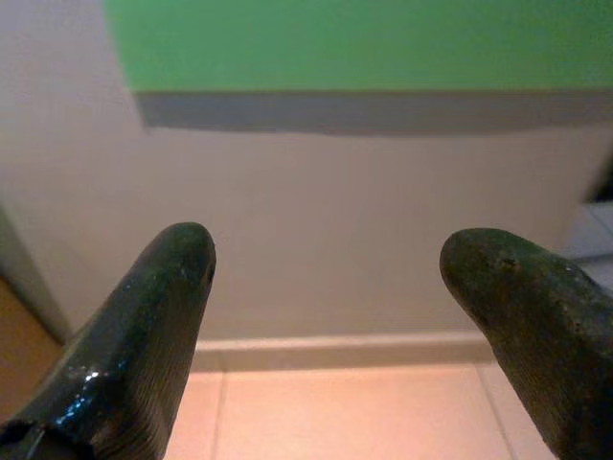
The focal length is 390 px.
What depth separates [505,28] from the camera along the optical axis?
0.402 metres

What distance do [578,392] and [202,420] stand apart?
0.865 metres

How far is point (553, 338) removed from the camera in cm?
6.6

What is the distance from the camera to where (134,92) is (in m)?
0.464

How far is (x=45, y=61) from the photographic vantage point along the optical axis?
1.459 ft

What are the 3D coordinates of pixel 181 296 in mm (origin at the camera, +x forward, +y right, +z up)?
(73, -24, -13)

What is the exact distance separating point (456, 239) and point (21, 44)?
530 mm

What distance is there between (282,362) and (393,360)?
9.53 inches

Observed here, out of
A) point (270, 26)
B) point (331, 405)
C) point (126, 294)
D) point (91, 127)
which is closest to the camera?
point (126, 294)

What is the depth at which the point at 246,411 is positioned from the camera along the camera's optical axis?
80.4cm

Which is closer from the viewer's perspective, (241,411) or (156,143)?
(156,143)

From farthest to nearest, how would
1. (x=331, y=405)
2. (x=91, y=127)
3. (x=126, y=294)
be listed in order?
1. (x=331, y=405)
2. (x=91, y=127)
3. (x=126, y=294)

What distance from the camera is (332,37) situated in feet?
1.341

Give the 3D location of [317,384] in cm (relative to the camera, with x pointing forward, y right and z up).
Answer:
(83.0, 2.3, -34.1)

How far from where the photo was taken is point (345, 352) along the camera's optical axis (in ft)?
2.718

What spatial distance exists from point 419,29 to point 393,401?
2.297 ft

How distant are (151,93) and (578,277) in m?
0.487

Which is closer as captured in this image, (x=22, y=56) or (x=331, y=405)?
(x=22, y=56)

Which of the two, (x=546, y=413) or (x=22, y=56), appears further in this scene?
(x=22, y=56)

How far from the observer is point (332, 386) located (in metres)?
0.826

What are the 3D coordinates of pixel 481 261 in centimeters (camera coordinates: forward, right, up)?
(8.6, 3.9, -0.8)

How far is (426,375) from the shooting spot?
0.839 meters
